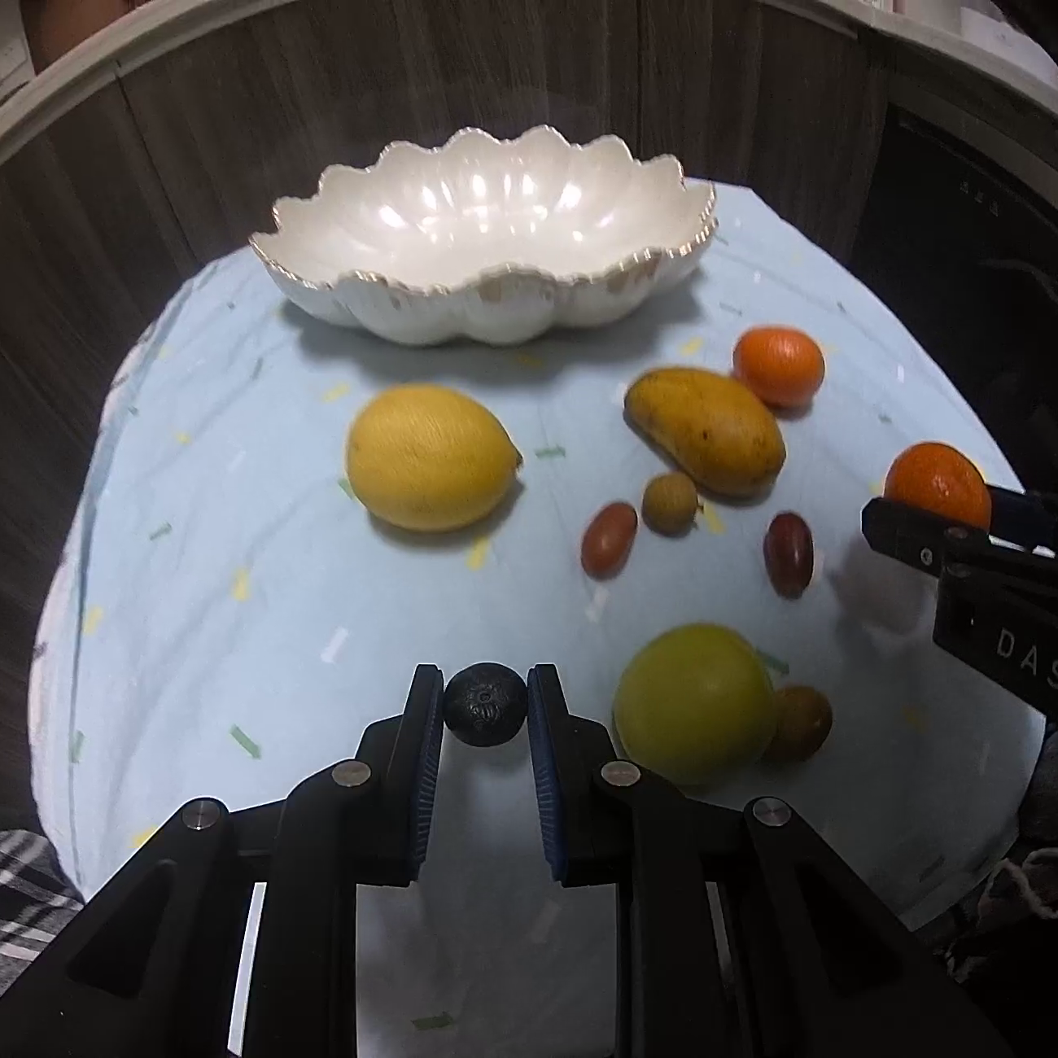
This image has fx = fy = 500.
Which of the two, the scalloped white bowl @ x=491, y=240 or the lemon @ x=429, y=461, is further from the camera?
scalloped white bowl
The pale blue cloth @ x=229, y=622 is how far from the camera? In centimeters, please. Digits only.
18.2
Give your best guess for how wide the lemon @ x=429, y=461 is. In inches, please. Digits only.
2.4
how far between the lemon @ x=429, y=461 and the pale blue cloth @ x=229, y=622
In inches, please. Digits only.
4.1
